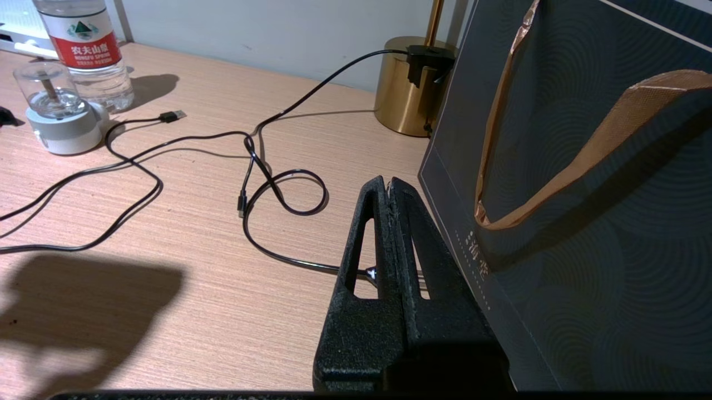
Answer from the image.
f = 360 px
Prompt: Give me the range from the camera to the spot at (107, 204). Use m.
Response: 0.355

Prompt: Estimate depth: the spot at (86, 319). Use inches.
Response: 10.7

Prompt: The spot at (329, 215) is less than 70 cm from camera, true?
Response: Yes

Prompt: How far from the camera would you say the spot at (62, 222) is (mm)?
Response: 334

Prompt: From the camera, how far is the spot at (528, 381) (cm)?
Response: 25.3

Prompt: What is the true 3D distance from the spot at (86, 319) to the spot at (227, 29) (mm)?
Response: 470

